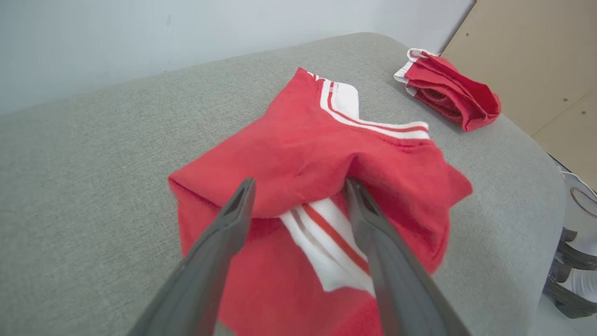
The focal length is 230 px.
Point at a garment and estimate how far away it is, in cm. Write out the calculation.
Position in the image: (459, 97)
Edges: (407, 63), (494, 120)
Size in pixels = √((494 − 407)² + (120 − 63)²) = 104 px
True size ≈ 13.8 cm
Distance = focal length × true size ÷ size in pixels = 230 × 13.8 ÷ 104 = 30.5 cm
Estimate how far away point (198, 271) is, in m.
0.06
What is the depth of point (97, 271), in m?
0.13
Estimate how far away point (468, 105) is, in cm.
28.7
